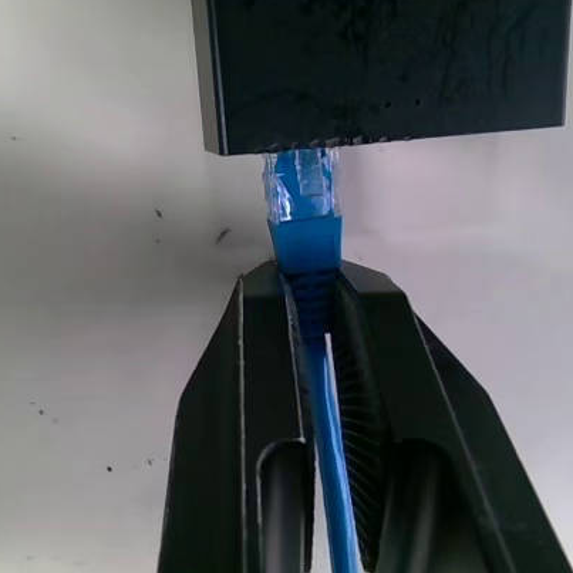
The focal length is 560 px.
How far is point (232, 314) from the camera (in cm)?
7.6
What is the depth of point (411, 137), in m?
0.07
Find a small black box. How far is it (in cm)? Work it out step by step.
Pixel: (351, 29)
Opposite edges: (196, 34), (568, 34)
Size in the image = 568 - 196 = 372 px
Real size ≈ 4.5 cm
Distance from the camera = focal length · real size / size in the image = 560 · 4.5 / 372 = 6.8 cm
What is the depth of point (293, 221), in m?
0.09
